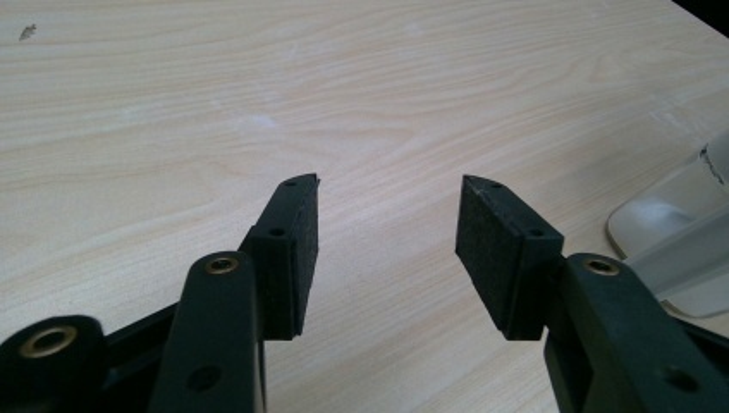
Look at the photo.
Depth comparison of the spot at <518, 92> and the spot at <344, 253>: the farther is the spot at <518, 92>.
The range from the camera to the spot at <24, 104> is 191 mm.
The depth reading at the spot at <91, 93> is 203 mm.
